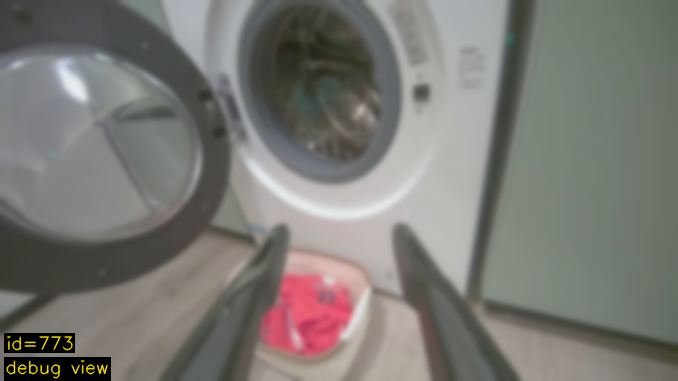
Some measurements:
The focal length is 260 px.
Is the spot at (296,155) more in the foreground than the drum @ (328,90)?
yes
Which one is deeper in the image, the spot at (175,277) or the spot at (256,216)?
the spot at (175,277)
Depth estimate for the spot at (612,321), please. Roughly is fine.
17in
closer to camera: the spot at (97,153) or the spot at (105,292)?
the spot at (97,153)
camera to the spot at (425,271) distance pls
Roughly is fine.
3in
